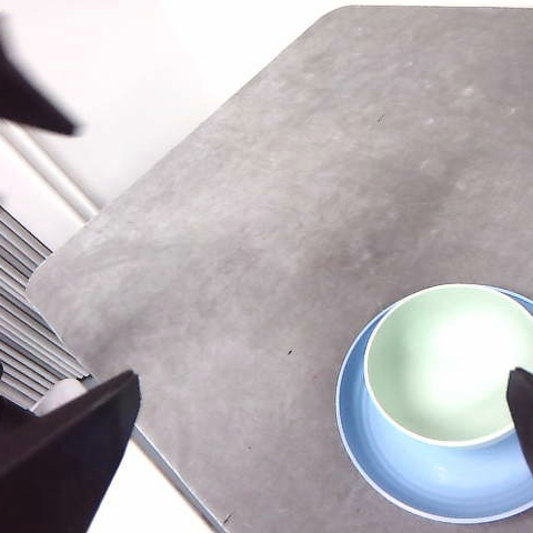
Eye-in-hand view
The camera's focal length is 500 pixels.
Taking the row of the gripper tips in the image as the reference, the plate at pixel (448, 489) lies below it.
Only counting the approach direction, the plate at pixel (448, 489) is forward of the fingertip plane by 18.3 cm.
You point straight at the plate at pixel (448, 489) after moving 9.2 cm right and 21.8 cm down.
